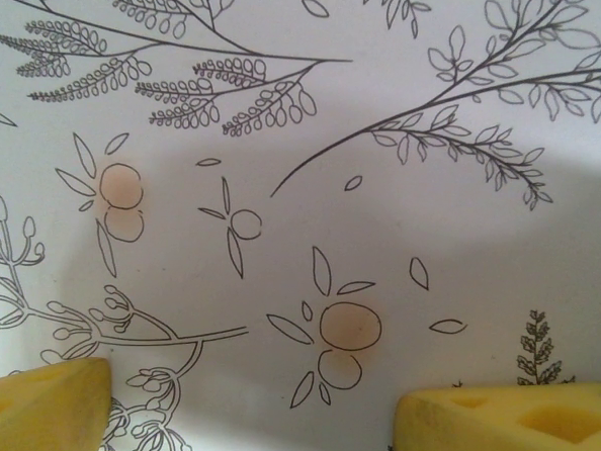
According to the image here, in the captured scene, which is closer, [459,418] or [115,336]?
[459,418]

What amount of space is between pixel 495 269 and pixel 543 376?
24mm

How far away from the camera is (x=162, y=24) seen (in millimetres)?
79

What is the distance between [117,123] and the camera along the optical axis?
8.4 centimetres

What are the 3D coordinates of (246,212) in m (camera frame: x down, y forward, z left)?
(-0.003, 0.082, 0.011)

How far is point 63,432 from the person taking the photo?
0.07 meters

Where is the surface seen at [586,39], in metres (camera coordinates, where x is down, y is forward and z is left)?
(-0.032, 0.067, -0.049)

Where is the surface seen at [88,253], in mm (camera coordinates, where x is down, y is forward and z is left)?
(6, 90, 49)

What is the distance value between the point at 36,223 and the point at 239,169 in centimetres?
5.2

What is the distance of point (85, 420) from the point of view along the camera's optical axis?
78 mm

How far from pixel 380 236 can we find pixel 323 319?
0.02 meters

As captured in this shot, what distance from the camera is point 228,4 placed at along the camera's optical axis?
77mm

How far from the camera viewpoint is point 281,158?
79 millimetres

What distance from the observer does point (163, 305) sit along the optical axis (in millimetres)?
89

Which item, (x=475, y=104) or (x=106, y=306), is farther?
(x=106, y=306)

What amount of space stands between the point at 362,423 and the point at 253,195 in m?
0.06

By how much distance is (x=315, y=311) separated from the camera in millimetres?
83

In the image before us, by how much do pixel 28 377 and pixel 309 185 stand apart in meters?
0.06

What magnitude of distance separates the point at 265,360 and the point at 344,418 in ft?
0.07

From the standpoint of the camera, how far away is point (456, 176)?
74 millimetres
